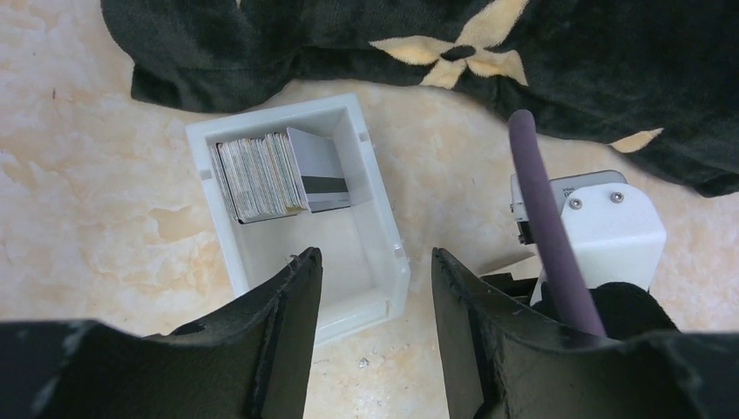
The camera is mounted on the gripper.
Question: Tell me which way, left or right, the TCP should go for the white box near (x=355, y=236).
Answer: left

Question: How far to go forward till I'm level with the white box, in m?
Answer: 0.124 m

